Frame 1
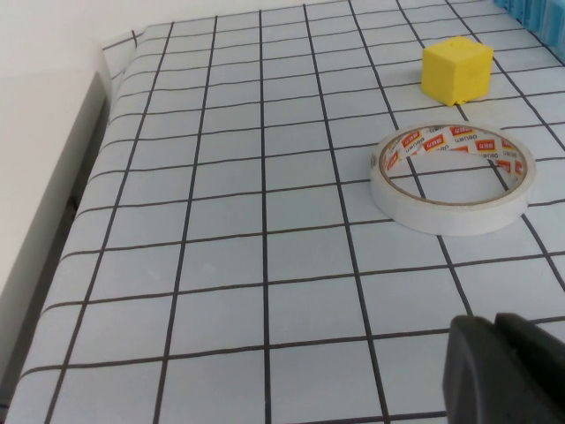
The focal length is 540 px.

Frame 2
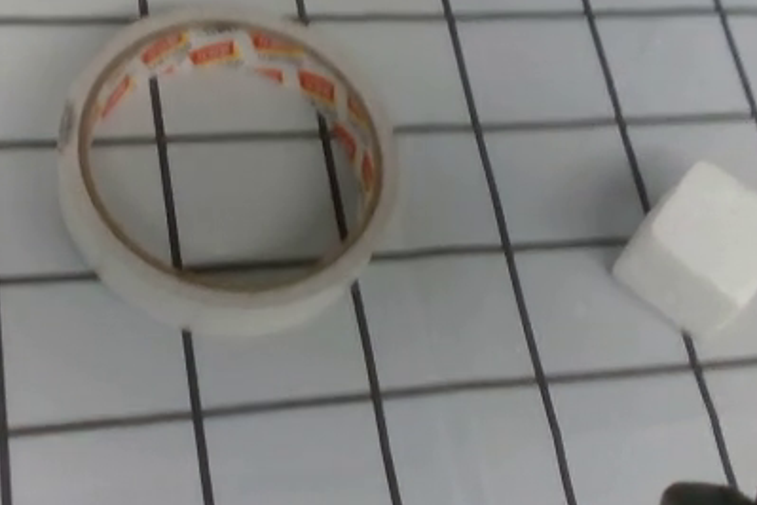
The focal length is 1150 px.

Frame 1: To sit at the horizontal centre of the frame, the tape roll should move left.
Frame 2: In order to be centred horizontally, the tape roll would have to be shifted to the right.
